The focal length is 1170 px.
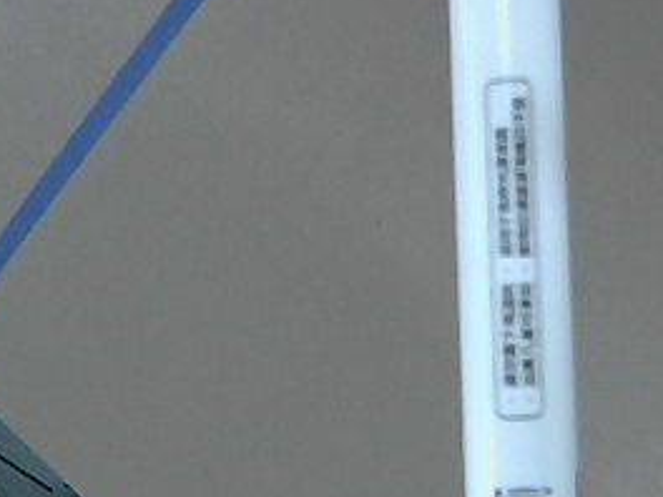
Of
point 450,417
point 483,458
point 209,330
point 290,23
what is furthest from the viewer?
point 209,330

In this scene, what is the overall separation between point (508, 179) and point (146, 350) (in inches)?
16.10

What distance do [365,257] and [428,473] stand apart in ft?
0.33

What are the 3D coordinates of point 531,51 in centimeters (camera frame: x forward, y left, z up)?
(13.9, -2.4, 2.4)

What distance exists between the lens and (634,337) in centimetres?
43.2

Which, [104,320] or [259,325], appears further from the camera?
[104,320]

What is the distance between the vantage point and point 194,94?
1.546 feet

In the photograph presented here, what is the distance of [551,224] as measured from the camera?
13.9cm

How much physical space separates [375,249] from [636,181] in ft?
0.36

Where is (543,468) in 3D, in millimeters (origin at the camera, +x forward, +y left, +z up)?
(138, -25, -26)

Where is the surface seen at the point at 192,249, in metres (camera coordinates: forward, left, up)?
(0.500, 0.058, -0.001)

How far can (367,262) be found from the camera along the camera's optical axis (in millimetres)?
468

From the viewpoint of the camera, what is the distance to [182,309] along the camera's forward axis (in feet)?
1.69

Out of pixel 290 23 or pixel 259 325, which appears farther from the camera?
pixel 259 325

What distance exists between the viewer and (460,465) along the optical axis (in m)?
0.49

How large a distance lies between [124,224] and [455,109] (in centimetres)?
38.0

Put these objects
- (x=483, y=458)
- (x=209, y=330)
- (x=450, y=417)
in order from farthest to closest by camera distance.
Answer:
(x=209, y=330)
(x=450, y=417)
(x=483, y=458)

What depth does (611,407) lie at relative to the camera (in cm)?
44.7

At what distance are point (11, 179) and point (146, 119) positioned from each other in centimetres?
7.9

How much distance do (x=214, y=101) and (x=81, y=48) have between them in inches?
2.41

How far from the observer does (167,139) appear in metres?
0.48

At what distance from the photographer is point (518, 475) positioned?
0.453 ft
